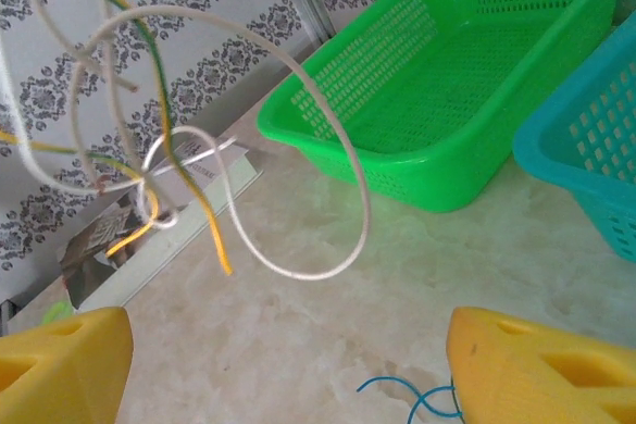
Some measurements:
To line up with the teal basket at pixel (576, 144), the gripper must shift right.
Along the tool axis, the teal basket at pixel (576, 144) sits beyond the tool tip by 167mm.
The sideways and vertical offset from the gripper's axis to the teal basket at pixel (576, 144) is 174mm to the right and 26mm down.
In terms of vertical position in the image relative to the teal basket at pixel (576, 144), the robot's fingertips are further down.
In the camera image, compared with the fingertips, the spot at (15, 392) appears lower.
